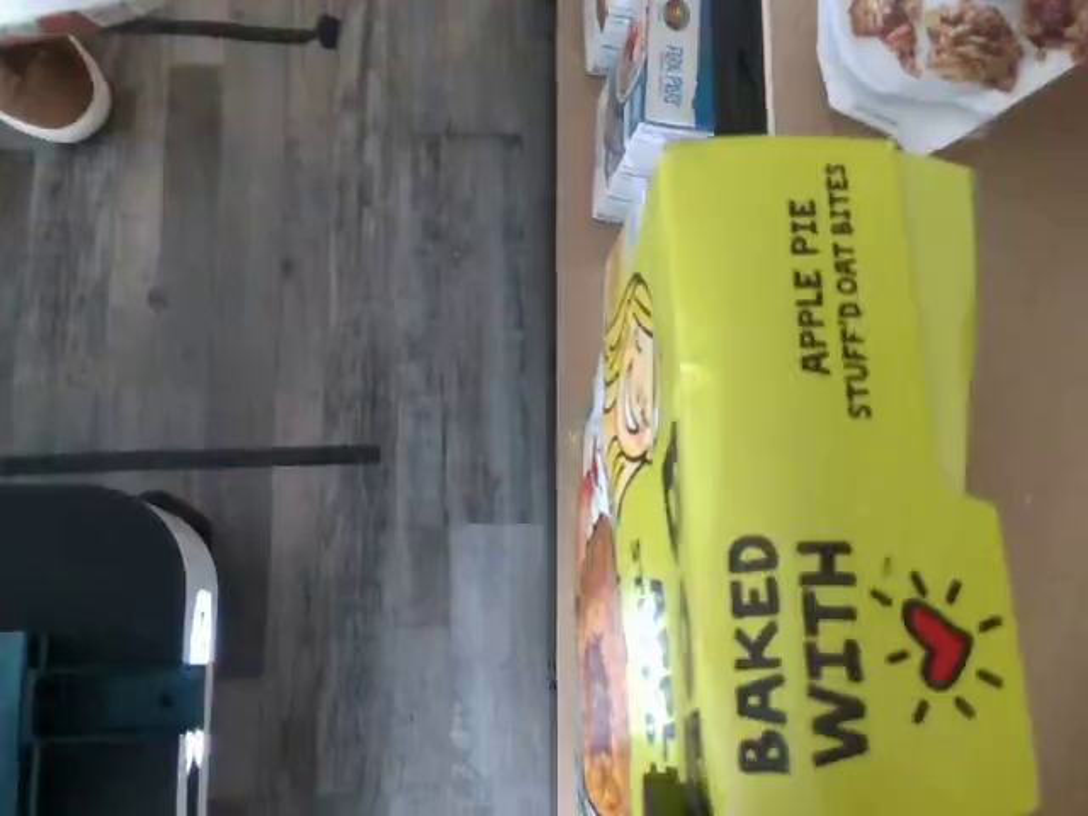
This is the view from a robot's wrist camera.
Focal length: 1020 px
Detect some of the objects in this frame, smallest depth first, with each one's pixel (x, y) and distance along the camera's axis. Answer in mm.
1. granola cluster: [971, 39]; 287 mm
2. white paper: [866, 80]; 320 mm
3. brown shoe: [53, 90]; 1013 mm
4. black chair: [325, 31]; 1118 mm

